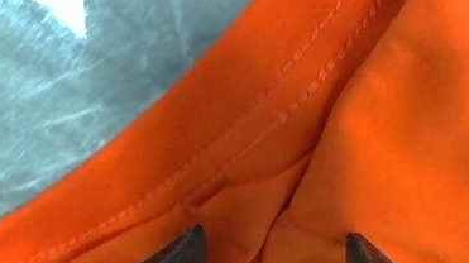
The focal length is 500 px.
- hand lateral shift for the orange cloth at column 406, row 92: right: 0.037m
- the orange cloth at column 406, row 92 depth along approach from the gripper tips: 0.026m
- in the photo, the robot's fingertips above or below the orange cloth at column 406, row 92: below
